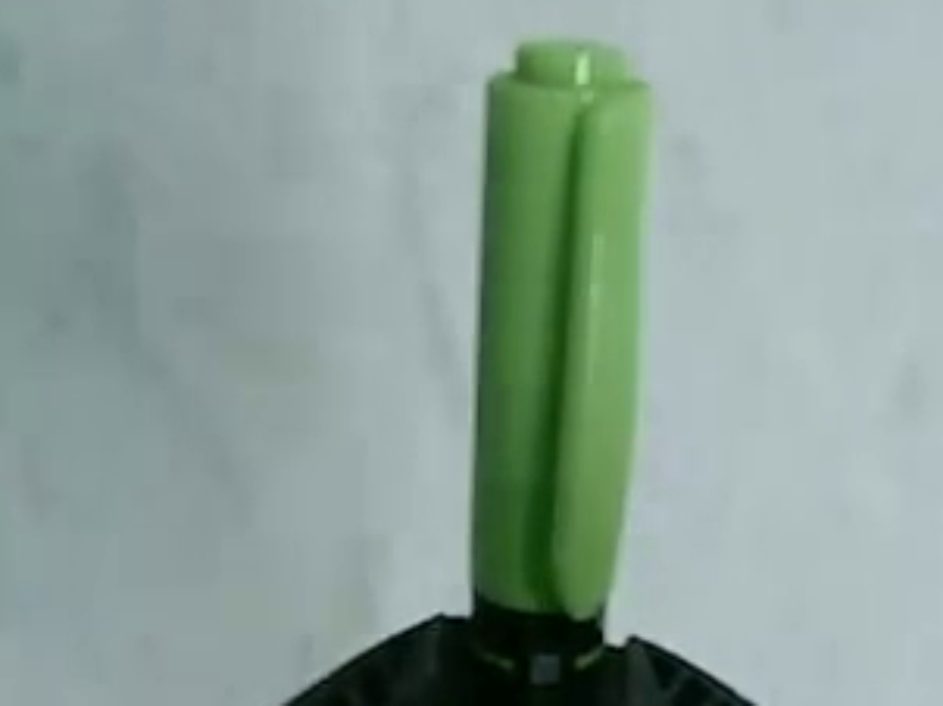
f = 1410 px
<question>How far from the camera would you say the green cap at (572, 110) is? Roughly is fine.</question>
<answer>4 inches</answer>
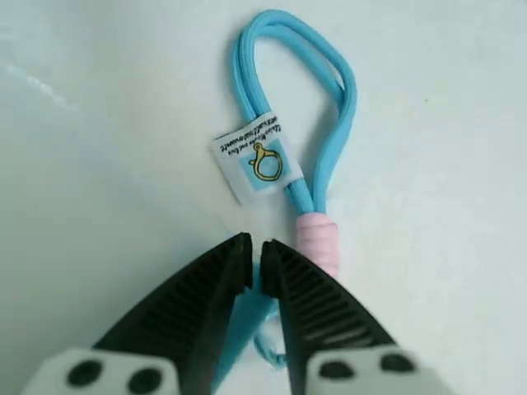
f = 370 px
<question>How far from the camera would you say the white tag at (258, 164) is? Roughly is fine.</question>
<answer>6 inches</answer>
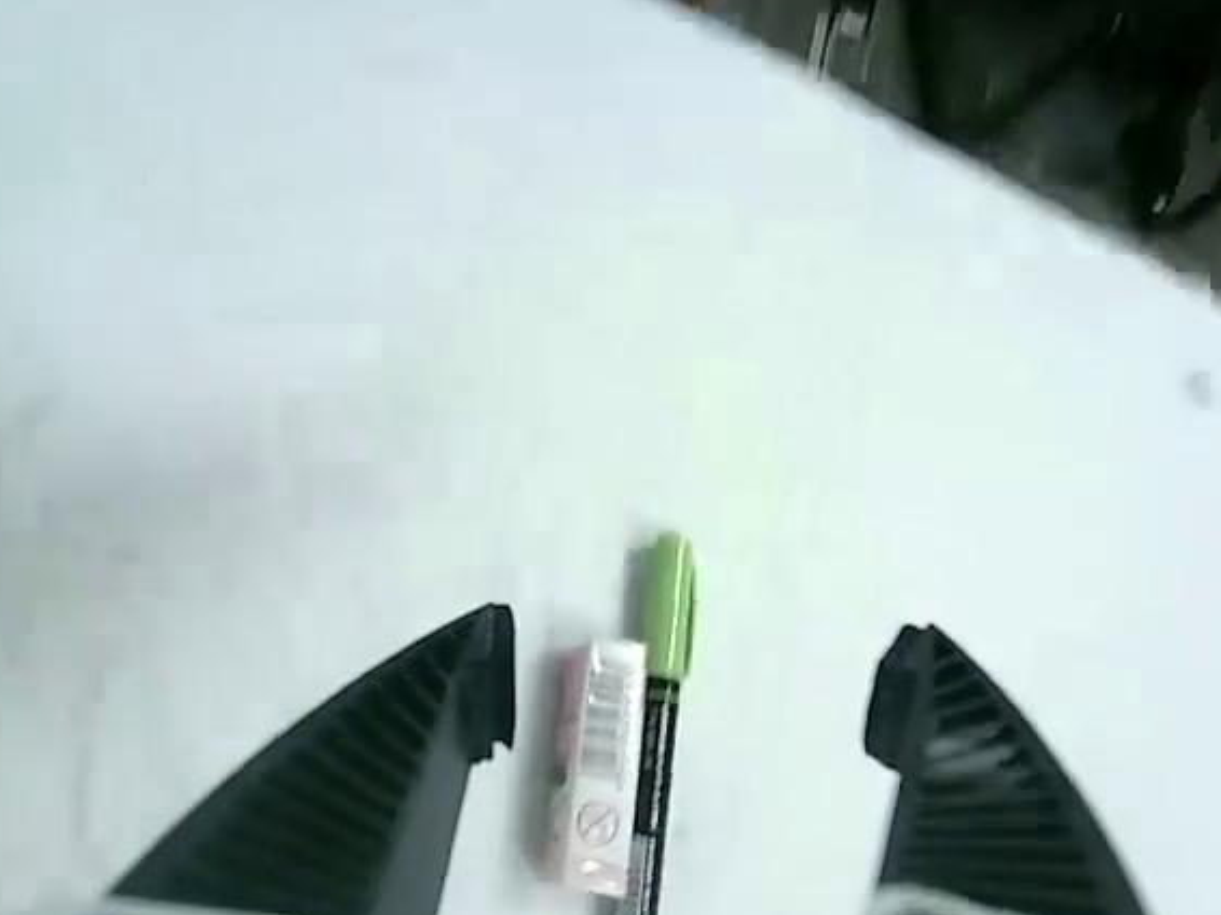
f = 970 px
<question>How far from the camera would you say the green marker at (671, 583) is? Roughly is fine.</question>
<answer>11 inches</answer>
